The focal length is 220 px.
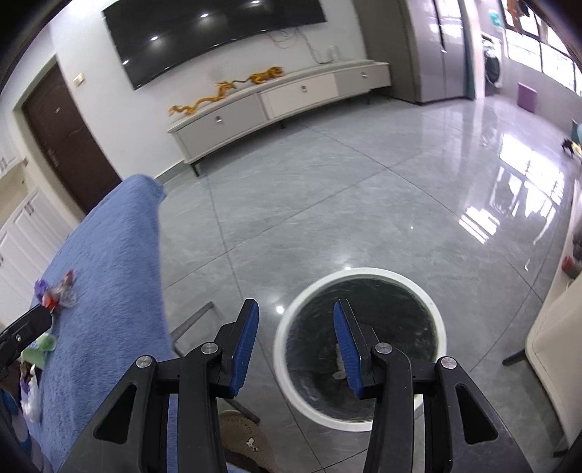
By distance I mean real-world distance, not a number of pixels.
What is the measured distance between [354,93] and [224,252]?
157.3 centimetres

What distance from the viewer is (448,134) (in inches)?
40.51

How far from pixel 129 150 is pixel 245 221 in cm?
129.6

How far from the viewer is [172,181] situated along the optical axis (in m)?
1.535

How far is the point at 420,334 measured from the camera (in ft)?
0.952

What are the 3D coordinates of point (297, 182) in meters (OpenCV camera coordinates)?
(0.009, -0.301, 1.015)

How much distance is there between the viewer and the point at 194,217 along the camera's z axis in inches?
42.35

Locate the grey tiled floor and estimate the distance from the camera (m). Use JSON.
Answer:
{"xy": [345, 189], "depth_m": 0.899}

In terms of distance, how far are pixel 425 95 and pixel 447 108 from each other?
0.791 ft

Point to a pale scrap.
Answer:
(340,363)

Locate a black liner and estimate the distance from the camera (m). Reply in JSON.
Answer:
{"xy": [364, 287], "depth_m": 0.358}

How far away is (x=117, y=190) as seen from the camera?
0.385m

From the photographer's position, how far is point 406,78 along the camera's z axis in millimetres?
1296

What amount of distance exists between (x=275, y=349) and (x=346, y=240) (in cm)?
50.2

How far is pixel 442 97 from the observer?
1.362 m

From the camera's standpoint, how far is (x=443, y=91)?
1.320 metres

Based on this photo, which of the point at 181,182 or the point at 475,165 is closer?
the point at 475,165

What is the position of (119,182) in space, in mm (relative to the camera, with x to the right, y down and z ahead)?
(-1929, -713, 1829)

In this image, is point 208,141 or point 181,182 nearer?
point 208,141

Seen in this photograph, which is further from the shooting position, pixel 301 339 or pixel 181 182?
pixel 181 182
